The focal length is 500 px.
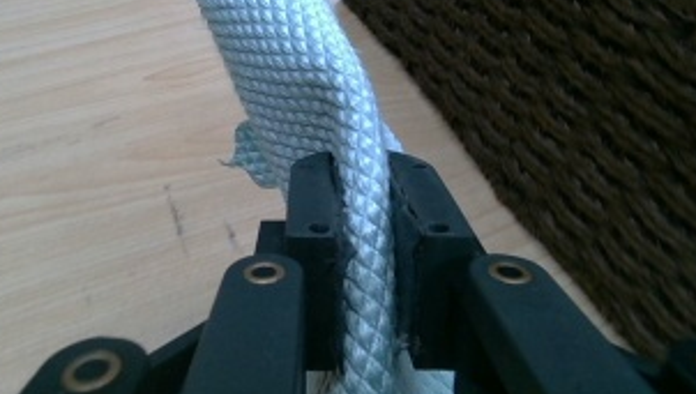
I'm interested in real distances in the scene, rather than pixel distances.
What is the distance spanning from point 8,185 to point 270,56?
0.185 m

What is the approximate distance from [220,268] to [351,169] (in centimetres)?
13.4

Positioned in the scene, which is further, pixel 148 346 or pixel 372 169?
pixel 148 346

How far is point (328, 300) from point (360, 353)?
1.1 centimetres

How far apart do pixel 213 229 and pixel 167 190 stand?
0.032 meters

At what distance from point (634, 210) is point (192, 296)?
0.560 feet

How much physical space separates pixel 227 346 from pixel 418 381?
0.043m

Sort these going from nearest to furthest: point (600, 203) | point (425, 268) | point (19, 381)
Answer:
1. point (425, 268)
2. point (19, 381)
3. point (600, 203)

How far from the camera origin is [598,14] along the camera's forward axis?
0.178 m

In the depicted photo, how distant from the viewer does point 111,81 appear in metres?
0.269

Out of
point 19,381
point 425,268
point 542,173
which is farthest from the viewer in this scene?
point 542,173

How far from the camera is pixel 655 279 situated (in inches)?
7.43

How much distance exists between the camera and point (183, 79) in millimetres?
276

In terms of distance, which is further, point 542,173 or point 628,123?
point 542,173

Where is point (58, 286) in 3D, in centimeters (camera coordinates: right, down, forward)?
(-11.8, 3.7, 19.7)

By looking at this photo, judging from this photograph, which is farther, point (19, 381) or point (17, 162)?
point (17, 162)

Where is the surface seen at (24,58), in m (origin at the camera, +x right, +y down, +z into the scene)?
(-0.189, -0.081, 0.271)

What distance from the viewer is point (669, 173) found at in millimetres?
172

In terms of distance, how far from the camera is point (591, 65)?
18.6 cm

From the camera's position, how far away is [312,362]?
82 millimetres

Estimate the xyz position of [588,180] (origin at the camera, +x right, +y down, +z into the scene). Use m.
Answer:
(0.093, -0.007, 0.201)

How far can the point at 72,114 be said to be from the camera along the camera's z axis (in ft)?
0.822

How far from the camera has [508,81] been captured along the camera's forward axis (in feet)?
0.737
